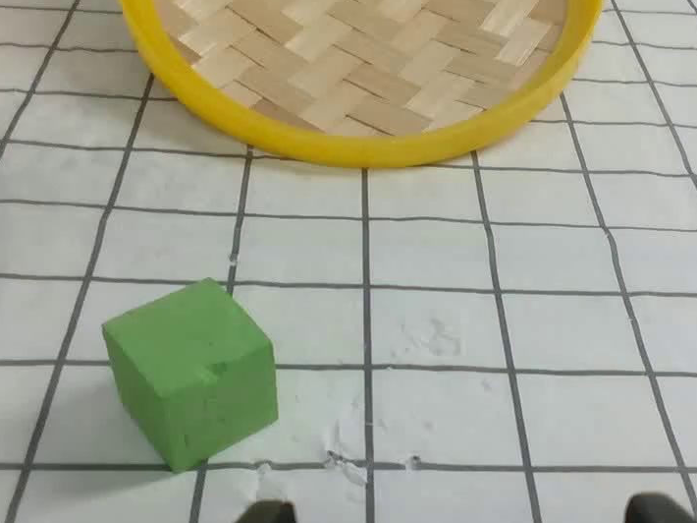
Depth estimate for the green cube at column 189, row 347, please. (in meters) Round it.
0.24m.
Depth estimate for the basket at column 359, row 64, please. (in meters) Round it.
0.40m.
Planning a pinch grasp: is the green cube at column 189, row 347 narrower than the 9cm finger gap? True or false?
True
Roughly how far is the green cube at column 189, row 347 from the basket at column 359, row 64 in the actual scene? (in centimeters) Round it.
Straight line: 20cm.
